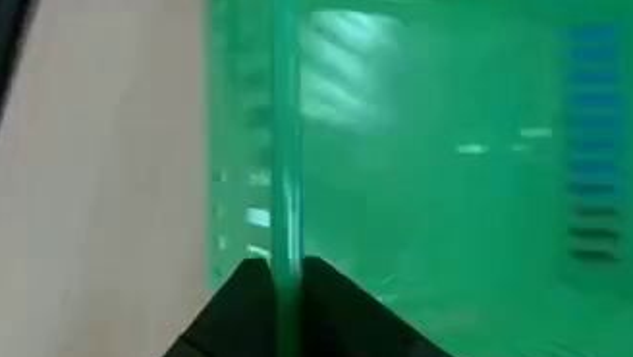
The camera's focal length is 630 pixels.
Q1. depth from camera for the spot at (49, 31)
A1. About 9.7in.

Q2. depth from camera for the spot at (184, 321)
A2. About 9.1in.

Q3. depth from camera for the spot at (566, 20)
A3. About 8.6in.

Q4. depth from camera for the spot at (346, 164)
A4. About 7.3in.

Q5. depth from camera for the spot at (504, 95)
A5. About 8.3in.

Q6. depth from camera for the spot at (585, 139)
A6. About 8.6in.

